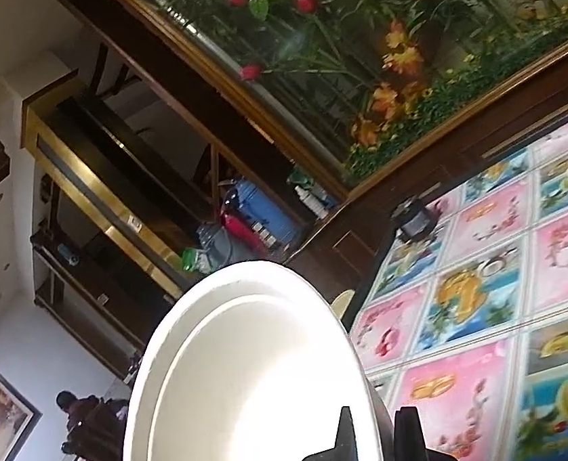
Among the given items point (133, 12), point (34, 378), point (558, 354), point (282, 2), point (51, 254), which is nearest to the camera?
point (558, 354)

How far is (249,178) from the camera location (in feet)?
5.94

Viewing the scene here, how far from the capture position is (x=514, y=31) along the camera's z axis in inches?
41.62

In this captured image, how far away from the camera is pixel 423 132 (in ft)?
4.48

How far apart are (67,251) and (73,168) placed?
1.75 metres

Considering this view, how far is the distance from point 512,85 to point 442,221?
75.4 centimetres

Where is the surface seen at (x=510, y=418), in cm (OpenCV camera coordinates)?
(15.6, 12.9, 23.8)

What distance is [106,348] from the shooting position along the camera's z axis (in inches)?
189.76

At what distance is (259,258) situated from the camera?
2.13m

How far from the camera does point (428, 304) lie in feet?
1.52

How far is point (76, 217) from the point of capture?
12.624ft

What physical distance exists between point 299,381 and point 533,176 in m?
0.48

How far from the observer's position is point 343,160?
1641 millimetres

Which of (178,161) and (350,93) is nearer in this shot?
(350,93)

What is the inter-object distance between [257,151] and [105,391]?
415.7 centimetres

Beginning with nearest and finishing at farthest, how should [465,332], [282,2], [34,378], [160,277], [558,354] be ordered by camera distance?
[558,354] → [465,332] → [282,2] → [160,277] → [34,378]

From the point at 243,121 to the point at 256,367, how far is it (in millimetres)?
1806

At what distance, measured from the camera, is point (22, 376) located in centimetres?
409.5

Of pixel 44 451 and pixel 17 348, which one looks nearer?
pixel 44 451

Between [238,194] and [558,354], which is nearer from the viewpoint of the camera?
[558,354]

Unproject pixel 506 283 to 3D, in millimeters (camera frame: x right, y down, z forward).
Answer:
(219, 47, 368)

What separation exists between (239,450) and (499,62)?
1.34 meters

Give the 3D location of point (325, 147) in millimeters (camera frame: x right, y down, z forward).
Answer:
(157, -336, 1654)
